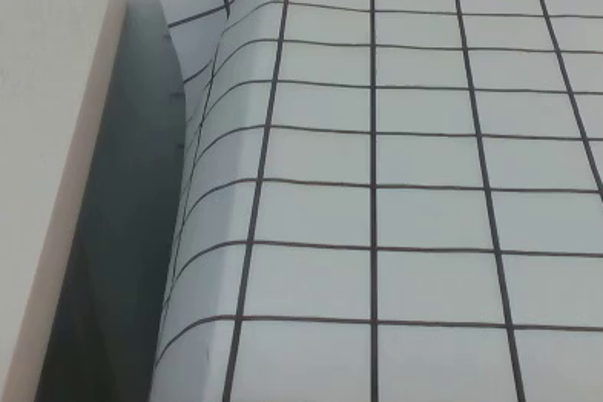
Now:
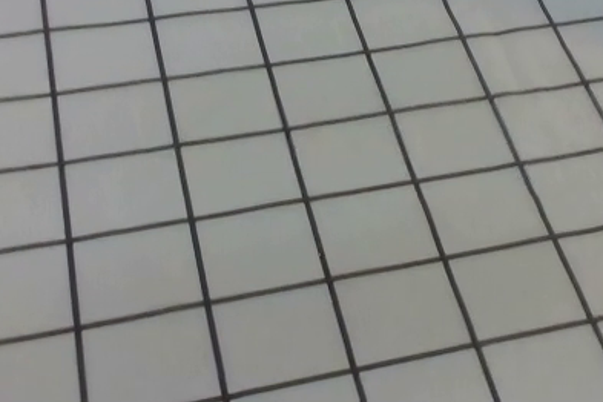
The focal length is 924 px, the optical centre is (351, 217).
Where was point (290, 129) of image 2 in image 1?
[590, 141]
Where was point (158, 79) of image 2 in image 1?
[468, 90]
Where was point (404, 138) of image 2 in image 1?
out of view
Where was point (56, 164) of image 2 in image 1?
[370, 135]
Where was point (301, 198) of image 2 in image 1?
[598, 192]
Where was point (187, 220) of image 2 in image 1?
[486, 191]
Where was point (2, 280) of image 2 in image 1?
[314, 204]
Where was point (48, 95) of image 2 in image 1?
[369, 89]
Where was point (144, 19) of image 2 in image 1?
[460, 49]
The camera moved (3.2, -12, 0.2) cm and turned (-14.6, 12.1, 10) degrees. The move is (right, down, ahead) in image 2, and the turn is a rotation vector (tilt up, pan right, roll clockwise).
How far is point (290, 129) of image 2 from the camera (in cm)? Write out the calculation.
In image 1: (590, 141)
Lens distortion: small
With the camera's turn undone = (590, 141) rotated by (14.6, -12.1, -10) degrees = (360, -125)
Shift in y = -125 - 129 = -254 px
Pixels from centre = -125 - 217 = -342 px
Depth = (focal length · move down - pixels from centre · move ahead) / shift = (924 · (-12) - (-342) · 0.2) / (-254) = (-11088 - (-68.4)) / (-254) = -11019.6 / (-254) = 43.4 cm
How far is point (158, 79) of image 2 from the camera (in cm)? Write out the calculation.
In image 1: (468, 90)
Lens distortion: small
With the camera's turn undone = (468, 90) rotated by (14.6, -12.1, -10) degrees = (226, -166)
Shift in y = -166 - 79 = -245 px
Pixels from centre = -166 - 217 = -383 px
Depth = (focal length · move down - pixels from centre · move ahead) / shift = (924 · (-12) - (-383) · 0.2) / (-245) = (-11088 - (-76.6)) / (-245) = -11011.4 / (-245) = 44.9 cm
